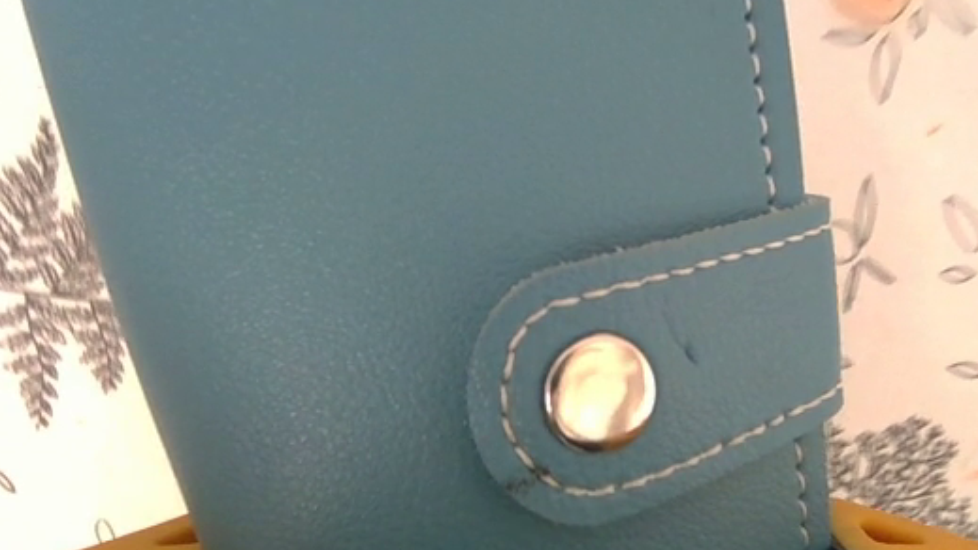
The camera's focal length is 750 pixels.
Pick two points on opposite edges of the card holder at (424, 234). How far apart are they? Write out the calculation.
Real span ≈ 6.4 cm
Edge pixels: (133, 351), (829, 223)
Span in pixels = √((829 − 133)² + (351 − 223)²) = 708 px
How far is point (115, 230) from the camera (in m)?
0.061
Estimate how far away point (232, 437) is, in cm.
6.2
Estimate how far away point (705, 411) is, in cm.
6.5
